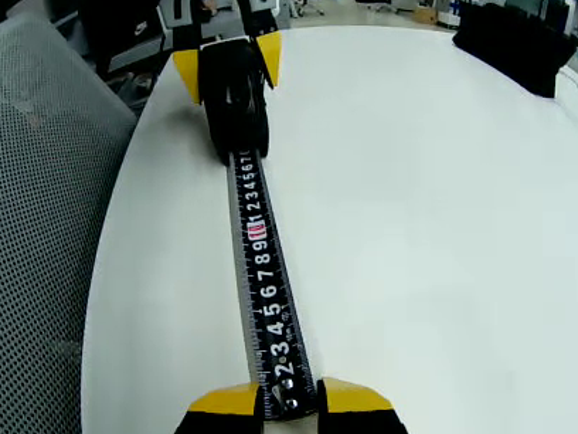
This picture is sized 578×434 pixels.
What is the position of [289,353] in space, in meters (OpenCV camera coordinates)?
(0.001, 0.061, 0.125)

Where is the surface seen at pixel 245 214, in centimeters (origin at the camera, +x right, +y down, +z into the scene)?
(-2.6, -0.1, 18.3)

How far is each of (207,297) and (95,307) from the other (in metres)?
0.08

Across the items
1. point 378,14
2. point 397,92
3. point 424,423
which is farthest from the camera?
point 378,14

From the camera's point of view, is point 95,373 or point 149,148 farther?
point 149,148

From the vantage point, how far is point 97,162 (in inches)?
9.49

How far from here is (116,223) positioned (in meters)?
0.20

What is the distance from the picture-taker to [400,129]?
252 millimetres

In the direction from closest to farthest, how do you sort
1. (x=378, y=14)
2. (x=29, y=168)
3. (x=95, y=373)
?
(x=95, y=373)
(x=29, y=168)
(x=378, y=14)

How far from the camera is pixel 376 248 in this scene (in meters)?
0.17

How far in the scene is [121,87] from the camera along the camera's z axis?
1209 millimetres

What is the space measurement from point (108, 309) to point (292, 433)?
5.05 inches

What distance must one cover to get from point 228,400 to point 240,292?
7.5 centimetres

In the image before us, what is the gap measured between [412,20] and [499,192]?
456.9 cm

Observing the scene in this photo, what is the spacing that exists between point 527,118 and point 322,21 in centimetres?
356.8

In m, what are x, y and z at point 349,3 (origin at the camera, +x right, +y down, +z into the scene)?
(1.017, -3.609, 4.073)

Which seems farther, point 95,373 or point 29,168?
point 29,168

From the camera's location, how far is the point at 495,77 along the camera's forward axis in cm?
36.8

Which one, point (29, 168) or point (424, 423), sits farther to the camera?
point (29, 168)

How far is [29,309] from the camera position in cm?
13.1

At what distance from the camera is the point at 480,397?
0.350 ft

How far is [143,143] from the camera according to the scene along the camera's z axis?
272 millimetres

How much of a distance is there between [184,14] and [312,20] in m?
3.71
